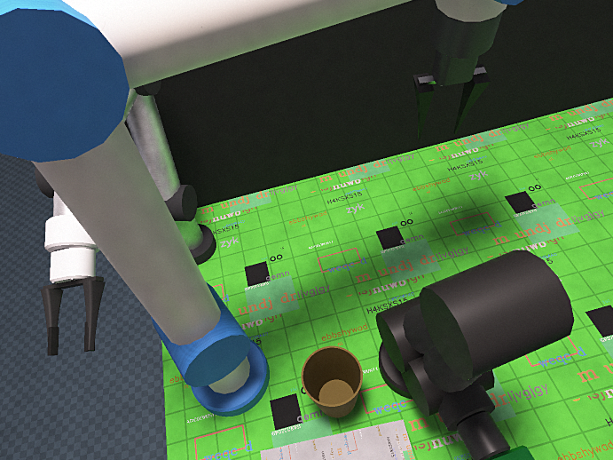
Q: Of the spot at pixel (504, 409) and the spot at pixel (297, 19), which is a longer way from the camera?
A: spot at pixel (504, 409)
Q: Estimate depth: the cup seen at (333, 380). Report lengths in inches. Leave out the unit.
A: 30.3
Q: How far into the scene is the spot at pixel (516, 410), counting from the camera? Report lengths in inches. Leave out the unit.
A: 27.9
